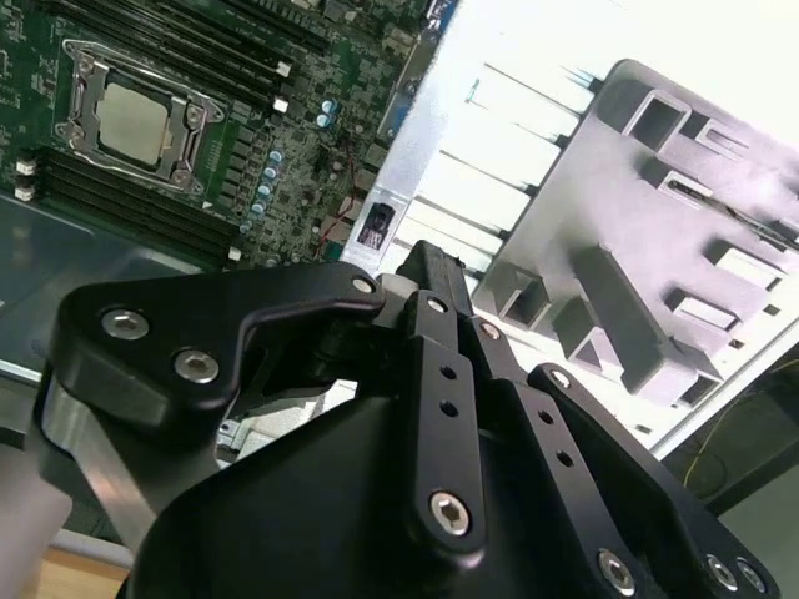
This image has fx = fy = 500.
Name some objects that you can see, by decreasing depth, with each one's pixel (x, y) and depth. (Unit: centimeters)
1. green motherboard: [211, 134], 32.9 cm
2. silver CPU processor: [129, 117], 31.8 cm
3. metal server chassis: [455, 469], 7.3 cm

